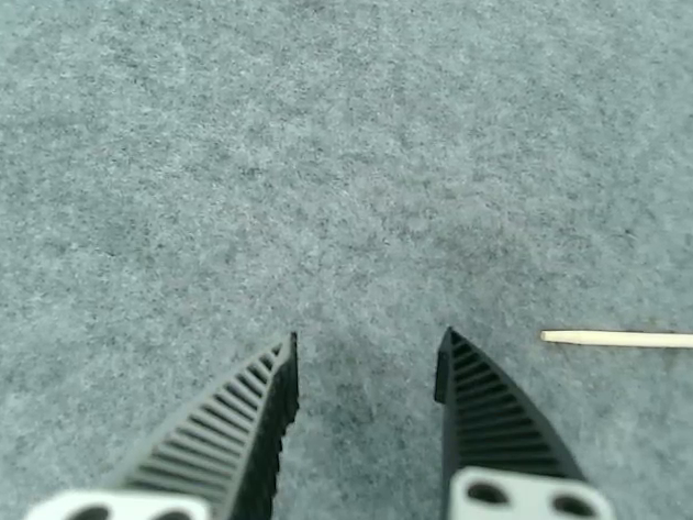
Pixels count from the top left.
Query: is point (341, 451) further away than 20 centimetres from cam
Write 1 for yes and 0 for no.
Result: 0
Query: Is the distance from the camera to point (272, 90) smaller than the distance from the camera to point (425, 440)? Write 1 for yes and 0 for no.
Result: 0
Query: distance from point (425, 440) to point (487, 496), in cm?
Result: 9.0
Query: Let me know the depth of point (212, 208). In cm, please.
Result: 17.6
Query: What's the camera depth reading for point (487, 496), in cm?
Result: 7.3
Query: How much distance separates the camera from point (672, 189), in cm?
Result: 20.5
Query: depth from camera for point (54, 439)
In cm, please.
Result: 14.7
